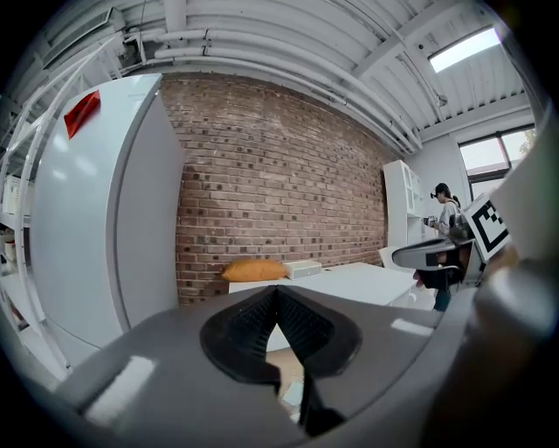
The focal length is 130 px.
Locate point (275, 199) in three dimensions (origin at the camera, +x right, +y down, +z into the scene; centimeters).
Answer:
(-1.4, -16.7, 94.9)

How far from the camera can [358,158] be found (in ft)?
4.41

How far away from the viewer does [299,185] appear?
3.361ft

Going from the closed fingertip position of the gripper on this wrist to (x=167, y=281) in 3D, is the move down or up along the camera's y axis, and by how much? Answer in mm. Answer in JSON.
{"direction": "down", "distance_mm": 247}

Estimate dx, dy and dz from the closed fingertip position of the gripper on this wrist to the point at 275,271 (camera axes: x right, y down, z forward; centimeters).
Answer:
(-1.9, 23.8, 63.3)

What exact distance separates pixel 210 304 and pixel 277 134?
1.20m

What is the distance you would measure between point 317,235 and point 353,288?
0.51 m

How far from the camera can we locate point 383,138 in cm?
168.2

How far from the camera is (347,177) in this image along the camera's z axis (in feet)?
4.07

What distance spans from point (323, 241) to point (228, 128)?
3.900 feet

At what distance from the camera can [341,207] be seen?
1.18m

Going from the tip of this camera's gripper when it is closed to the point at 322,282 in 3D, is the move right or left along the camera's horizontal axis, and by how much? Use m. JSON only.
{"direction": "right", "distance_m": 0.274}

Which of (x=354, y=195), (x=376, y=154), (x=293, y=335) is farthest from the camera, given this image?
(x=376, y=154)

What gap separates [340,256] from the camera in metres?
1.15

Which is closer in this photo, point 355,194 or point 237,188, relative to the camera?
point 237,188

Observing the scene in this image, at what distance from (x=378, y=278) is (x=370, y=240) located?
72.7 cm

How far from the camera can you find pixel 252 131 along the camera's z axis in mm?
908

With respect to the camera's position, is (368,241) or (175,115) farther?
(368,241)

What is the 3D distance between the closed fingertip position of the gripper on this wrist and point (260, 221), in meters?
0.81

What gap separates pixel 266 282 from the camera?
736mm

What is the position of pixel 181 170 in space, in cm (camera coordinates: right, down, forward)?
(-57.2, -30.8, 65.3)

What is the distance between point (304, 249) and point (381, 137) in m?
2.36

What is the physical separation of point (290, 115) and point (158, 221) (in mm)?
1324

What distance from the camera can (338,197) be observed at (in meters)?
1.17

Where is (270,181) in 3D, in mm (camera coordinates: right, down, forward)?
(-52, -297, 942)

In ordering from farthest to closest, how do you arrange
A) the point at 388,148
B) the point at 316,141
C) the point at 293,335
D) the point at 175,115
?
the point at 388,148, the point at 316,141, the point at 175,115, the point at 293,335

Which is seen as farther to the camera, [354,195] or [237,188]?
[354,195]
